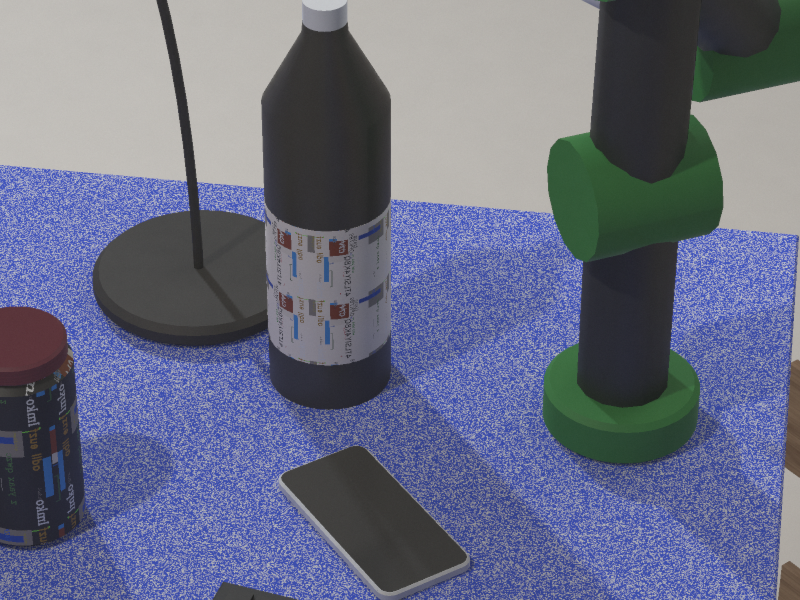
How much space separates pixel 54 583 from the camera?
1.83 metres

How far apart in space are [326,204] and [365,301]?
92mm

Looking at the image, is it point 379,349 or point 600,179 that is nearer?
point 600,179

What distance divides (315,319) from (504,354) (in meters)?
0.17

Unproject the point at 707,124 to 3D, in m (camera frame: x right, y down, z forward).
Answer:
(0.446, -0.255, 4.020)

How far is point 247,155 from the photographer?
3.95 metres

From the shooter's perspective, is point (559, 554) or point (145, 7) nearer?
point (559, 554)

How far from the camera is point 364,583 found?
182.8cm

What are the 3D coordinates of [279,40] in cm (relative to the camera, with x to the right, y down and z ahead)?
(-18.3, -39.4, 420.8)

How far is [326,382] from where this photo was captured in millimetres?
1962

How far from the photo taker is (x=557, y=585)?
1827 millimetres

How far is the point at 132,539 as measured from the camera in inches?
73.34

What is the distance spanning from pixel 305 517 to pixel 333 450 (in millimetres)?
76

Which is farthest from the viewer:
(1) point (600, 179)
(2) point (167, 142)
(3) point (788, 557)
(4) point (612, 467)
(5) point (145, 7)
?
(5) point (145, 7)

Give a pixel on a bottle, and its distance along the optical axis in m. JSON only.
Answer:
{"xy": [327, 217], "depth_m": 1.878}

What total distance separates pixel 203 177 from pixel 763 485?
2085mm

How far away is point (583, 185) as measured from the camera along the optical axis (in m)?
1.81

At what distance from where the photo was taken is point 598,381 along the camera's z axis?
6.293 feet
